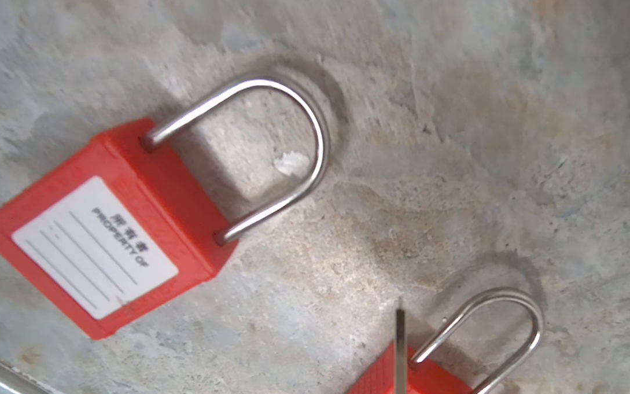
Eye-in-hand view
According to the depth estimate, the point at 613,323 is 114 millimeters from the camera.
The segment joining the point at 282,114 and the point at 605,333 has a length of 126 millimeters.
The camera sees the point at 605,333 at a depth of 116 millimeters.
